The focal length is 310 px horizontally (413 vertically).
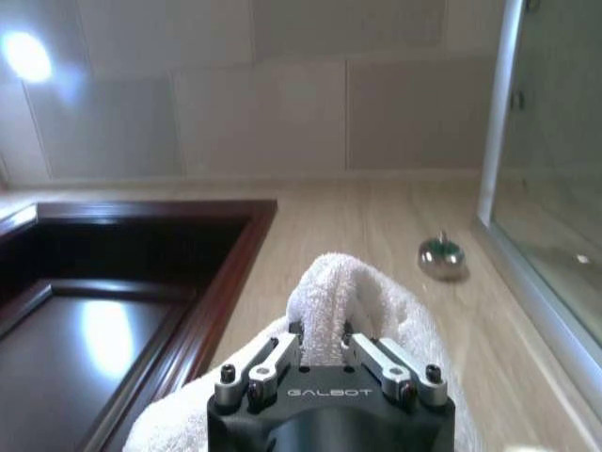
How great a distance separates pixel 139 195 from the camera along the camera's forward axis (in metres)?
1.111

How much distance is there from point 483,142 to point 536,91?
0.430m

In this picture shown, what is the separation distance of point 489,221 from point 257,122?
75.2cm

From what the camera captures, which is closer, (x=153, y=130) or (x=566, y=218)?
(x=566, y=218)

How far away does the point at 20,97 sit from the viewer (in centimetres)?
118.4

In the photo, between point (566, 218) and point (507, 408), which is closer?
point (507, 408)

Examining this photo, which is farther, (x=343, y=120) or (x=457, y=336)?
(x=343, y=120)

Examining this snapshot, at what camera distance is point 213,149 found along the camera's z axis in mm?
1132

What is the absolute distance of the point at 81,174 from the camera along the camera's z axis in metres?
1.247

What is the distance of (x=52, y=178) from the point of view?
1.272m

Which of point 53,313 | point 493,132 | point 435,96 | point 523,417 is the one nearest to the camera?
point 523,417

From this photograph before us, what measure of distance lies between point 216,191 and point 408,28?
73.9cm

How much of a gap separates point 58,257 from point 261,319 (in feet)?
2.708

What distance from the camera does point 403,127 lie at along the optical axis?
39.91 inches

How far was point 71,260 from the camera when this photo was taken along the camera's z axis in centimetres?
96.5

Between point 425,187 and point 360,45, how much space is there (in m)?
0.396

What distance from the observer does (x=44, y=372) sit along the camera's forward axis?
0.641 metres

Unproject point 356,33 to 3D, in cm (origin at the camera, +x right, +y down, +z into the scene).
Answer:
(16.6, -45.5, 95.4)

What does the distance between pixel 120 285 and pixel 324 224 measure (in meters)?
0.596

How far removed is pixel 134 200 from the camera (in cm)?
108.2

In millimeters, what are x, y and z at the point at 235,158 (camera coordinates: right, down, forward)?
(-248, -193, 1131)

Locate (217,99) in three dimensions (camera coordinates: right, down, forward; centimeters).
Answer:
(-29.8, -33.9, 107.5)

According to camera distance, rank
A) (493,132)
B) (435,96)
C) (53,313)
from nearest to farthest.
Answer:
(493,132), (53,313), (435,96)
